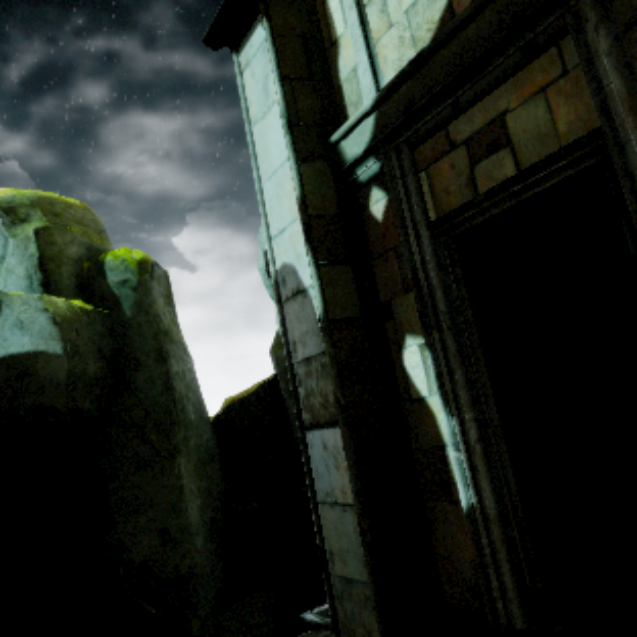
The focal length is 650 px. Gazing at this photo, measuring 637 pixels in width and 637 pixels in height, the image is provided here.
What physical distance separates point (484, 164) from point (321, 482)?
2819 millimetres

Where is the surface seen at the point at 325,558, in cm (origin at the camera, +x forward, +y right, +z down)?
(544, 5, 185)

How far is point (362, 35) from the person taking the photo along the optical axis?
198 inches

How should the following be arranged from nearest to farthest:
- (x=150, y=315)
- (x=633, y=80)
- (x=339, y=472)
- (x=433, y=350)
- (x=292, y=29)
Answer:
(x=633, y=80) < (x=433, y=350) < (x=339, y=472) < (x=292, y=29) < (x=150, y=315)

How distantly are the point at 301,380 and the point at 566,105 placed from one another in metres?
3.06

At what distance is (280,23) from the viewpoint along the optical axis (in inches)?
215

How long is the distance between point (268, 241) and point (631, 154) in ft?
11.0

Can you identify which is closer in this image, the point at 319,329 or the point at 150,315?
the point at 319,329

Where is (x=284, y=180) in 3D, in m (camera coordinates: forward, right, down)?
(5.47, -0.29, -1.19)

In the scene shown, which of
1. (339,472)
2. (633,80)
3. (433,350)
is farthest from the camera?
(339,472)

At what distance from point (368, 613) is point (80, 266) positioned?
6381mm

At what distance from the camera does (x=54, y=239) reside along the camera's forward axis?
907 centimetres

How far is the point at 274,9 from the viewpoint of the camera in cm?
548

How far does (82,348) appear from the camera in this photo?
7.91 meters

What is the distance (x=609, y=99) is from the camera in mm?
3210

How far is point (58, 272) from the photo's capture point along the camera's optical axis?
8810 mm

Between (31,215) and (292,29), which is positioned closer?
(292,29)

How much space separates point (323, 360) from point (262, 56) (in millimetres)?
2764

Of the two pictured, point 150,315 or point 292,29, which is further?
point 150,315

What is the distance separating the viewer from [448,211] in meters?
4.47

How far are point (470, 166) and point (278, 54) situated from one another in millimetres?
2193

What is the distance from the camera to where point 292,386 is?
5637 millimetres

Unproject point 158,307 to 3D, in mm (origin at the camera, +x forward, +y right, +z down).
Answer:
(9291, -2271, -204)
